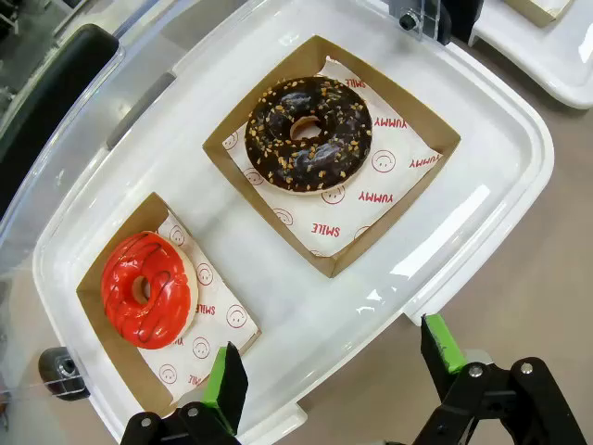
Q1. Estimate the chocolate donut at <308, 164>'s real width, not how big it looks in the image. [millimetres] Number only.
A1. 92

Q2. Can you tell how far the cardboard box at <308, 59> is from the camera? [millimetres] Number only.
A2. 259

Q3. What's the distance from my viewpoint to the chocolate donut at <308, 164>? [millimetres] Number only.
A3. 230

